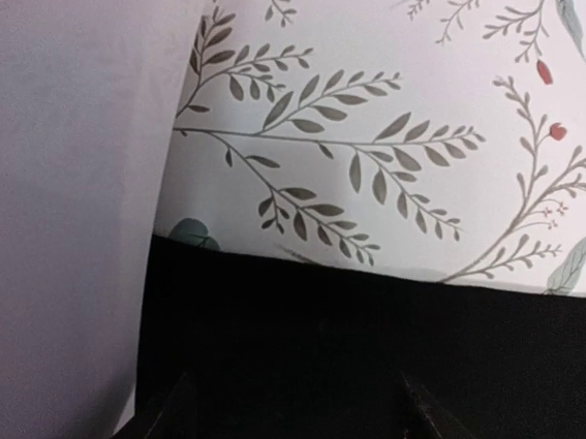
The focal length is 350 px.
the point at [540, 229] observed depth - 0.109 metres
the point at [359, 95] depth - 0.112 metres
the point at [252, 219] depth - 0.118 metres
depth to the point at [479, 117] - 0.108 metres
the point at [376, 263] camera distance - 0.116 metres
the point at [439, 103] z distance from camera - 0.109 metres
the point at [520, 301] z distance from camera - 0.111 metres
